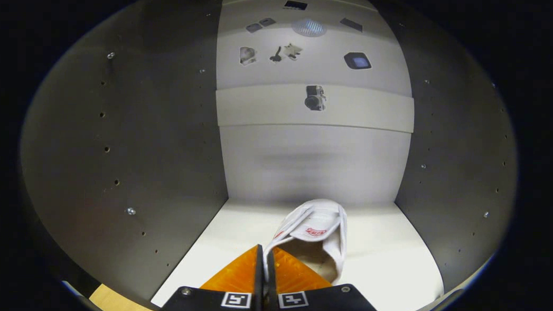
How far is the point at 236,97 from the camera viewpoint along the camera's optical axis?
0.897 ft

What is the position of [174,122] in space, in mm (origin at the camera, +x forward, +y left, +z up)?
(179, 120, 49)

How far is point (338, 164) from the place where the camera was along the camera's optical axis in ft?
0.914

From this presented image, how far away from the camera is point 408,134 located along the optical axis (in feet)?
0.794

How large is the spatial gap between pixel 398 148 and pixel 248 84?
0.938 feet

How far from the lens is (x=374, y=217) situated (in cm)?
25.0

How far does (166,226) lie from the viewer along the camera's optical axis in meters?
0.151

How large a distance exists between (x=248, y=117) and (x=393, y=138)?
25.2 cm

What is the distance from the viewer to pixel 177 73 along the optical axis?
16.9cm

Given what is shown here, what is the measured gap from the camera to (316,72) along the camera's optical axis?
248 mm

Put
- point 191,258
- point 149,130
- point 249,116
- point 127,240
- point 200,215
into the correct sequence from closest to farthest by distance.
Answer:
point 127,240 → point 149,130 → point 191,258 → point 200,215 → point 249,116

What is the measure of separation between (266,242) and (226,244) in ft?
0.180

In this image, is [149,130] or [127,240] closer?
[127,240]

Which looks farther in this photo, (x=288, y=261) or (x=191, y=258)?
(x=191, y=258)

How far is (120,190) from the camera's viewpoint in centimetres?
10.0

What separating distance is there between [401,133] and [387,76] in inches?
4.66

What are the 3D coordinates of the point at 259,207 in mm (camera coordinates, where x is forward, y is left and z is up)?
(299, 31, -107)
